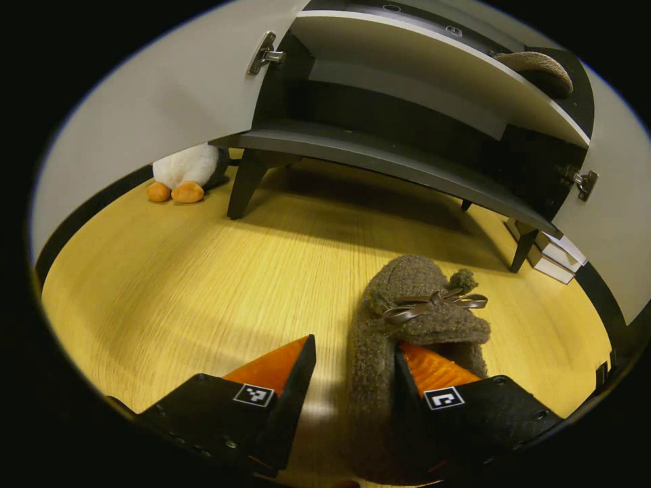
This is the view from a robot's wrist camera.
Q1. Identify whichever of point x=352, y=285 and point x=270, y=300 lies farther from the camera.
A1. point x=352, y=285

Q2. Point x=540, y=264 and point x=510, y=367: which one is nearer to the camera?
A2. point x=510, y=367

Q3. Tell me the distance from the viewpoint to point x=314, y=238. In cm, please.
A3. 26.0 cm

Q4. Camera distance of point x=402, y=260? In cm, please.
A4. 17.9 cm

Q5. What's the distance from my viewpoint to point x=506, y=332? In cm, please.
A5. 17.1 cm

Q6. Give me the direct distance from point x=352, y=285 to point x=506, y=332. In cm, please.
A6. 20.3 cm

